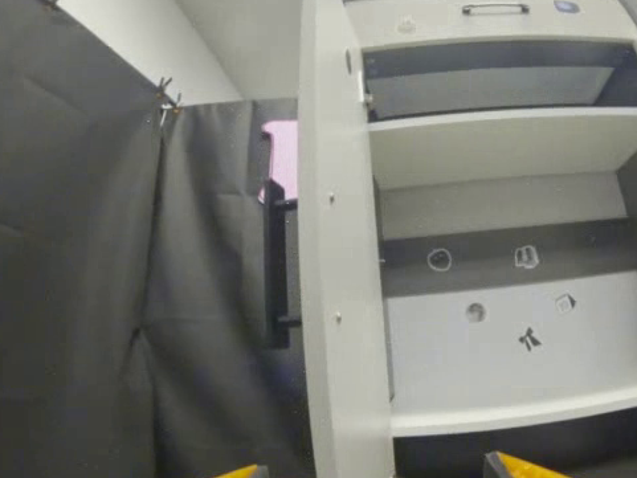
**Question:** Please verify whether the lens is less than 400 millimetres from the spot at pixel (525,3). True or false?
**Answer:** false

**Question:** Please verify whether the lens is less than 380 millimetres from the spot at pixel (35,81). True or false?
**Answer:** false

**Question:** Please verify whether the lens is less than 2000 millimetres from the spot at pixel (84,253). True or false?
**Answer:** true

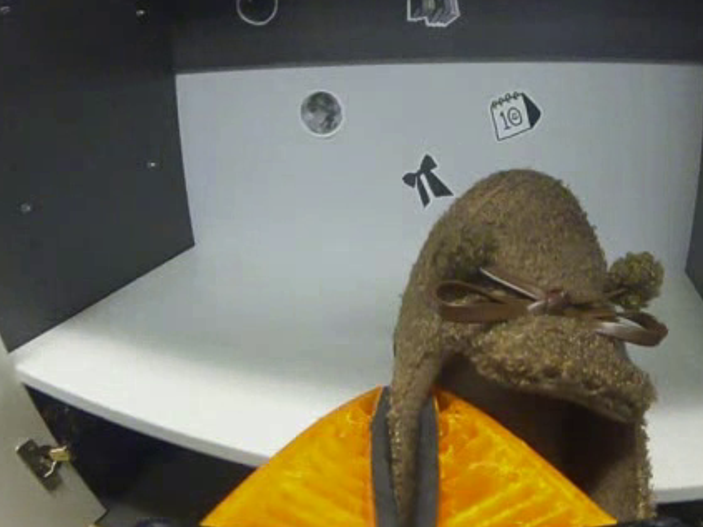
**Question:** Please verify whether the lens is less than 200 millimetres from the spot at pixel (373,511). True or false?
**Answer:** true

**Question:** Please verify whether the lens is less than 200 millimetres from the spot at pixel (371,256). True or false?
**Answer:** false

**Question:** Please verify whether the lens is less than 200 millimetres from the spot at pixel (487,479). True or false?
**Answer:** true

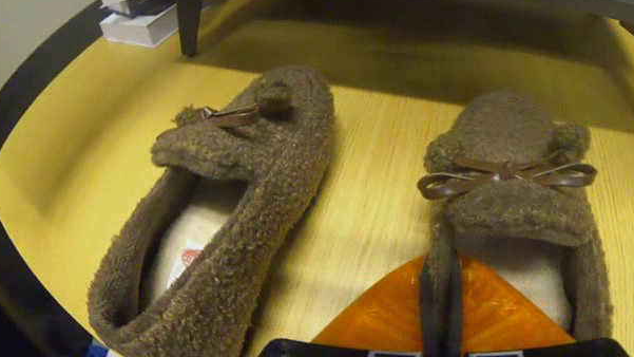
**Question:** Please verify whether the lens is less than 66 millimetres from the spot at pixel (164,134). True or false?
**Answer:** false

**Question:** Please verify whether the lens is less than 60 millimetres from the spot at pixel (571,322). True or false?
**Answer:** false

**Question:** Please verify whether the lens is less than 300 millimetres from the spot at pixel (484,200). True or false?
**Answer:** true

